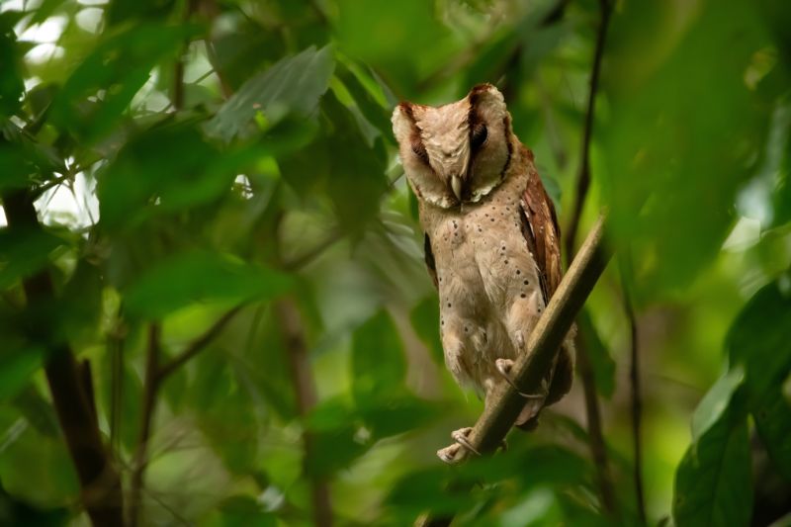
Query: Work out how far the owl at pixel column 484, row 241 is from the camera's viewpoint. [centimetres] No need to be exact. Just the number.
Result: 99
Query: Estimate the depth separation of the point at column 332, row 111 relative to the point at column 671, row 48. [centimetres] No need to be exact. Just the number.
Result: 35
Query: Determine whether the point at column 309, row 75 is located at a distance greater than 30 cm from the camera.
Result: Yes
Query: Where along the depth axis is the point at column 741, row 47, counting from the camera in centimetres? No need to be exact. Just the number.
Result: 50
